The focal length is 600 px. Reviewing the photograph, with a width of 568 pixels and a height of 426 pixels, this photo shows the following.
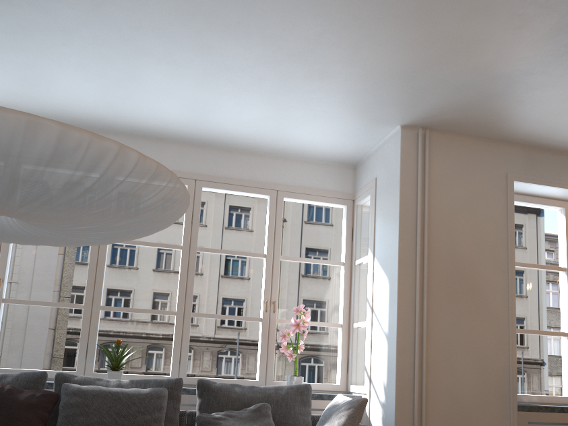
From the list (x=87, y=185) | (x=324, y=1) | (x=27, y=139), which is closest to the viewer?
(x=27, y=139)

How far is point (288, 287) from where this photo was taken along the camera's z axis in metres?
55.4

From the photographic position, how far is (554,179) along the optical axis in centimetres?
467

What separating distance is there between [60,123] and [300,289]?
54.0 meters

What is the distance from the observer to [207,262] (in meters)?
59.0

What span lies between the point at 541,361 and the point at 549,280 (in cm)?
1013

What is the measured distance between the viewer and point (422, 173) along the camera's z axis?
14.4 feet

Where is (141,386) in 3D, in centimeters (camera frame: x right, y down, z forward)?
(-94, 115, 391)

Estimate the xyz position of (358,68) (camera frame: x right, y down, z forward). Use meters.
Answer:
(0.45, -0.87, 3.68)

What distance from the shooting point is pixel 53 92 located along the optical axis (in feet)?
14.1

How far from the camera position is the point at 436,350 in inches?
161

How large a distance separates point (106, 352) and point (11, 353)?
57.5 meters

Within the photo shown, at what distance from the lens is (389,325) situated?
419cm

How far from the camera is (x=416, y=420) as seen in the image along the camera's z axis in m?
3.89

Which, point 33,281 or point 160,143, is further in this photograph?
point 33,281

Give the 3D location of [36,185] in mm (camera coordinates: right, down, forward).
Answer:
(-774, -83, 1898)

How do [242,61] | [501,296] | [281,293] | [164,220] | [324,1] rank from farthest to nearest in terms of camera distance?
1. [281,293]
2. [501,296]
3. [242,61]
4. [324,1]
5. [164,220]

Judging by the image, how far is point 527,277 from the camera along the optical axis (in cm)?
4960

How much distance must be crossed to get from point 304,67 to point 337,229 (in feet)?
173

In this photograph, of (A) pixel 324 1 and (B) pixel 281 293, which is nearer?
(A) pixel 324 1

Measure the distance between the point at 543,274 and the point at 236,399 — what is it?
50.8 metres

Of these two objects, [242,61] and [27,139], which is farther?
[242,61]

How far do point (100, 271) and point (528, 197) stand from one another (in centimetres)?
347
